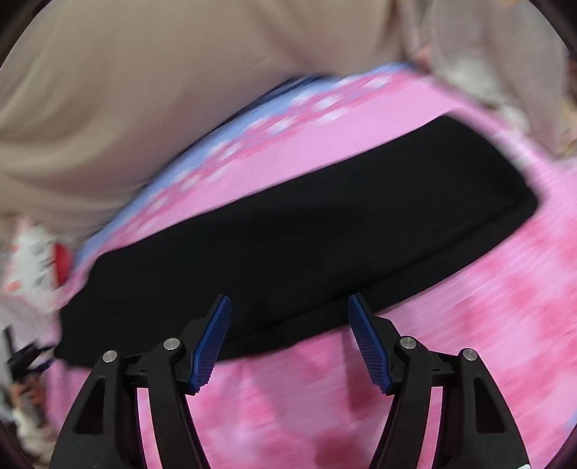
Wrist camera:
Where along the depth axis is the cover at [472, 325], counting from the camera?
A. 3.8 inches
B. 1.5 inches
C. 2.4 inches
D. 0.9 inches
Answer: A
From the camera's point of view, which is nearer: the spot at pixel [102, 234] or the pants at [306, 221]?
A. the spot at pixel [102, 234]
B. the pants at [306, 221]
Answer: B
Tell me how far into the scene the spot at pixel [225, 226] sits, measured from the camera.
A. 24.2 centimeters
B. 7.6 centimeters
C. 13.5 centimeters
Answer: A
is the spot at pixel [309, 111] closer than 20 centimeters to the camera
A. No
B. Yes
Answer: A
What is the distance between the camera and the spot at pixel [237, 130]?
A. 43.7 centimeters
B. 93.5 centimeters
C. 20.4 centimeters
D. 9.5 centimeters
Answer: A
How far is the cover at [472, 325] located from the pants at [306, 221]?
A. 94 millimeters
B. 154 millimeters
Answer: B
